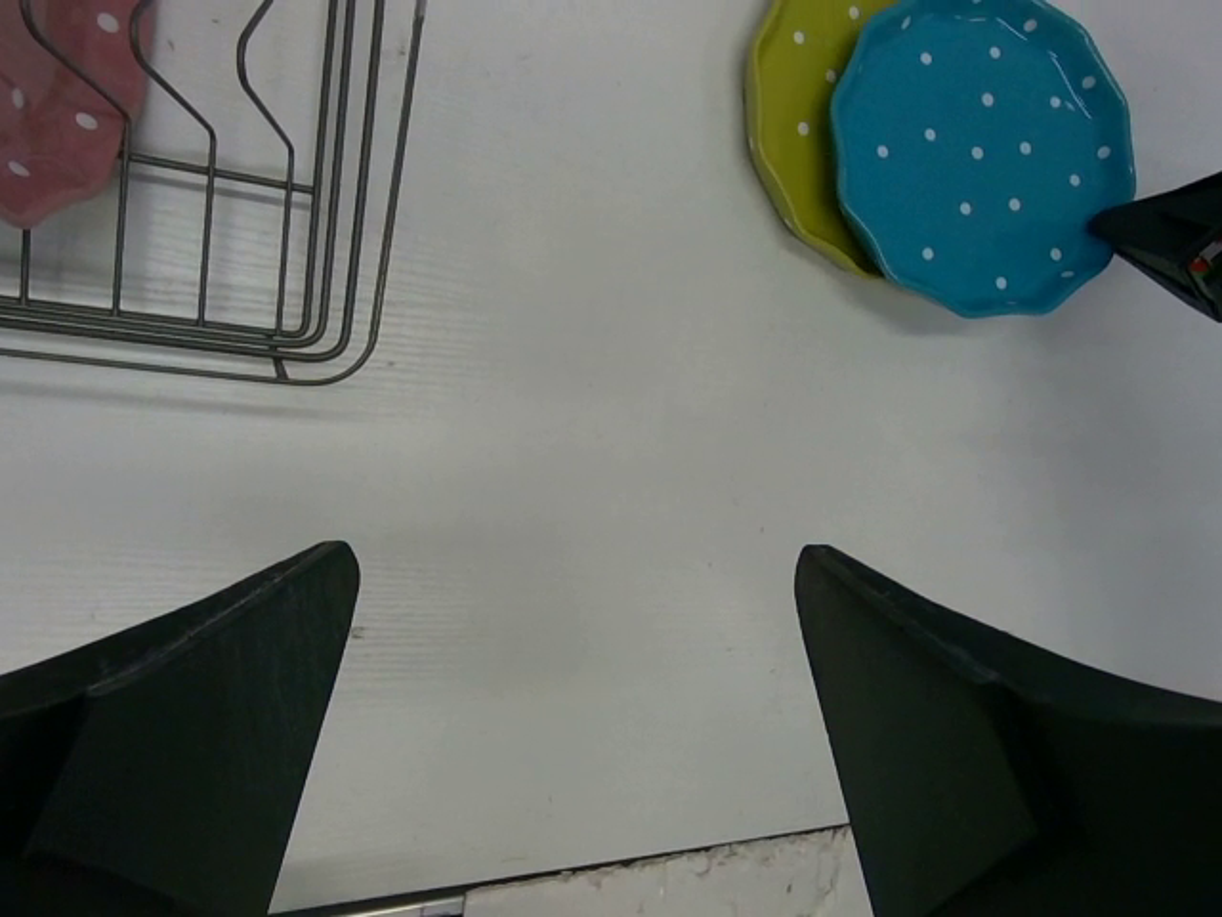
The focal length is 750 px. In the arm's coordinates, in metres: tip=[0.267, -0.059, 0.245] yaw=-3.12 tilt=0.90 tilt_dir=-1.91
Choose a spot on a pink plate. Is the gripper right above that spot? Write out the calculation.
Pink plate: at (62, 132)
Where the gripper would land: (397, 478)
Error right in the image ≈ -0.127 m
Error up in the image ≈ 0.138 m
Image right, in the arm's axes = (cos(yaw), sin(yaw)) = (cos(-3.12), sin(-3.12)) = (-1.000, -0.022)
Image up, in the arm's axes = (-sin(yaw), cos(yaw)) = (0.022, -1.000)
Move = error right × image right + error up × image up = -0.127 × (-1.000, -0.022) + 0.138 × (0.022, -1.000) = (0.130, -0.135) m
Goal = tip + move = (0.267, -0.059) + (0.130, -0.135) = (0.397, -0.194) m
Length of the move = √(0.130² + (-0.135)²) = 0.187 m
Lined up (within 0.02 m)? 0.187 ≥ 0.02, so no
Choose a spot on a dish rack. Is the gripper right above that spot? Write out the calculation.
Dish rack: at (231, 256)
Where the gripper would land: (397, 478)
Error right in the image ≈ -0.071 m
Error up in the image ≈ 0.100 m
Image right, in the arm's axes = (cos(yaw), sin(yaw)) = (cos(-3.12), sin(-3.12)) = (-1.000, -0.022)
Image up, in the arm's axes = (-sin(yaw), cos(yaw)) = (0.022, -1.000)
Move = error right × image right + error up × image up = -0.071 × (-1.000, -0.022) + 0.100 × (0.022, -1.000) = (0.073, -0.098) m
Goal = tip + move = (0.267, -0.059) + (0.073, -0.098) = (0.340, -0.157) m
Length of the move = √(0.073² + (-0.098)²) = 0.122 m
Lined up (within 0.02 m)? 0.122 ≥ 0.02, so no
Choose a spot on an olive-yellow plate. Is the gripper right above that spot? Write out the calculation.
Olive-yellow plate: at (804, 42)
Where the gripper would land: (397, 478)
Error right in the image ≈ 0.220 m
Error up in the image ≈ 0.240 m
Image right, in the arm's axes = (cos(yaw), sin(yaw)) = (cos(-3.12), sin(-3.12)) = (-1.000, -0.022)
Image up, in the arm's axes = (-sin(yaw), cos(yaw)) = (0.022, -1.000)
Move = error right × image right + error up × image up = 0.220 × (-1.000, -0.022) + 0.240 × (0.022, -1.000) = (-0.215, -0.245) m
Goal = tip + move = (0.267, -0.059) + (-0.215, -0.245) = (0.052, -0.304) m
Length of the move = √((-0.215)² + (-0.245)²) = 0.326 m
Lined up (within 0.02 m)? 0.326 ≥ 0.02, so no
